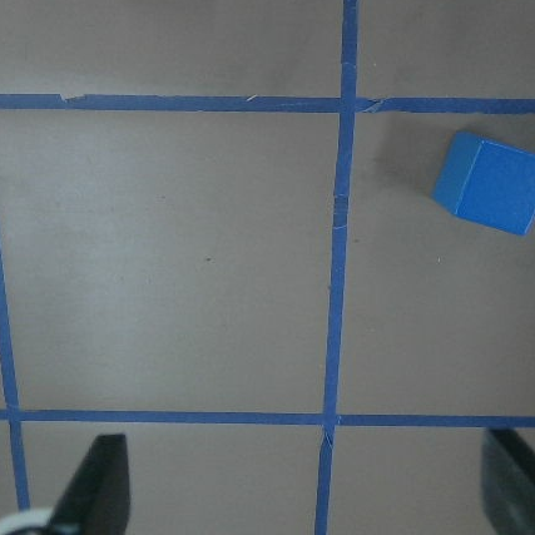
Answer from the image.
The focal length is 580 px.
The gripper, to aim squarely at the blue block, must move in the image up.
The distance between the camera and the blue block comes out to 34.8 centimetres.
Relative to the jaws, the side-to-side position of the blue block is 12.9 centimetres to the right.
